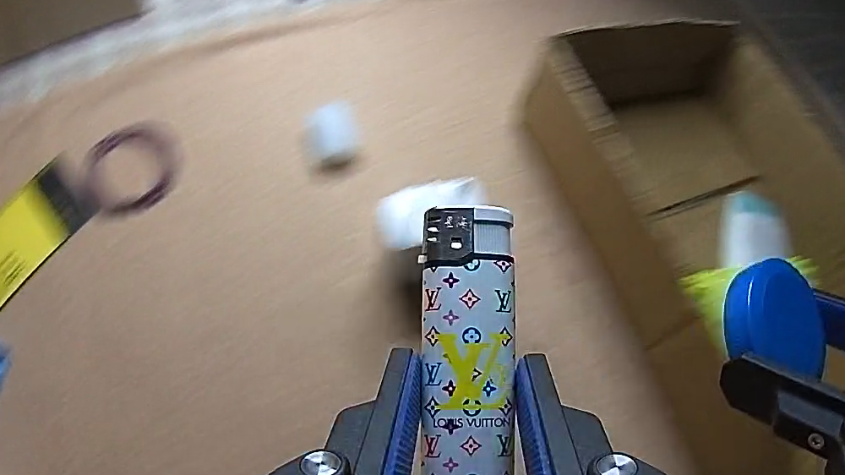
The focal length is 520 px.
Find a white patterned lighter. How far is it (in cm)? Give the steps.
Location: (470, 363)
Opposite edges: (423, 368), (513, 369)
Apparent span = √((513 − 423)² + (369 − 368)²) = 90 px
Real span ≈ 2.1 cm
Depth = focal length × real span ÷ apparent span = 520 × 2.1 ÷ 90 = 12.1 cm
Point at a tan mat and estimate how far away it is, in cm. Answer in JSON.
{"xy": [229, 313], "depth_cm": 21.3}
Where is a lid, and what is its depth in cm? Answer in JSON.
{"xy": [774, 317], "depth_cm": 14.1}
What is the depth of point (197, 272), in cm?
21.7
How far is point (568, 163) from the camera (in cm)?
26.2
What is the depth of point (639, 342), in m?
0.25
